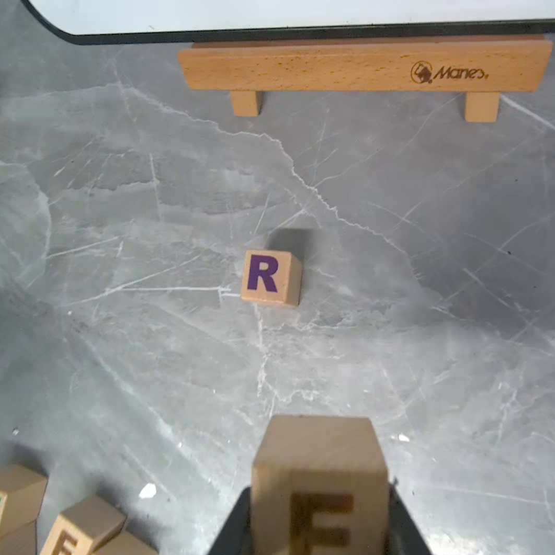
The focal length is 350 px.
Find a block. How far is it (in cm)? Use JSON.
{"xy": [318, 476], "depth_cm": 7.6}
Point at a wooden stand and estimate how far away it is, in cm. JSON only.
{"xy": [486, 66], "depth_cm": 16.8}
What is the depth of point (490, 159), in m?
0.216
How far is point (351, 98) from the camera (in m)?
0.236
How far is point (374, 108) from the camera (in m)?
0.233
